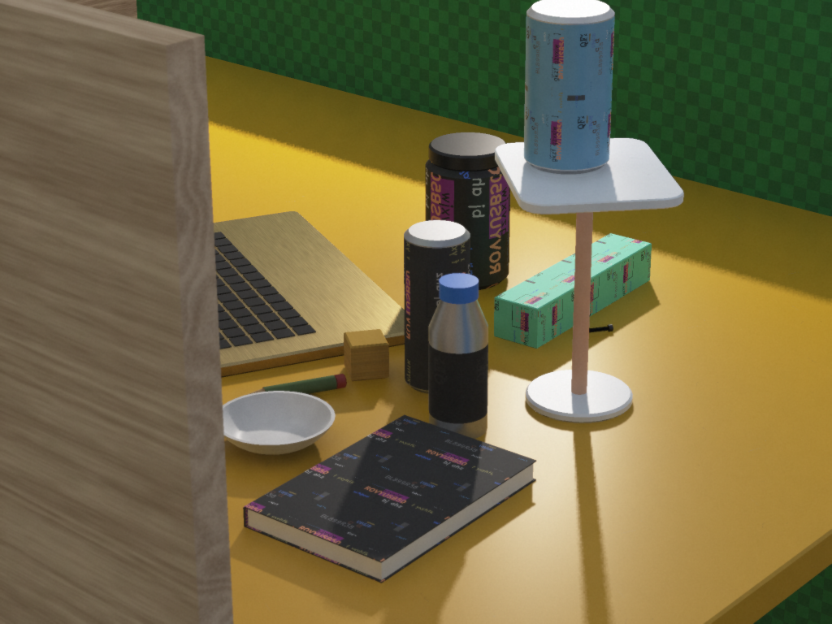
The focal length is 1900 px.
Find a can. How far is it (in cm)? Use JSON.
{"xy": [568, 85], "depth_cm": 141.3}
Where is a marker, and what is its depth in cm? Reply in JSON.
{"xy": [309, 385], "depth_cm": 153.9}
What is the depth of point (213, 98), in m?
2.31
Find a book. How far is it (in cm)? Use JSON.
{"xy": [390, 496], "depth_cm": 135.1}
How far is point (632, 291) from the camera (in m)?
1.74
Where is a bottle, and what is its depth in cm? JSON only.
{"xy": [458, 358], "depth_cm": 143.9}
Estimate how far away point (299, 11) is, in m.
2.34
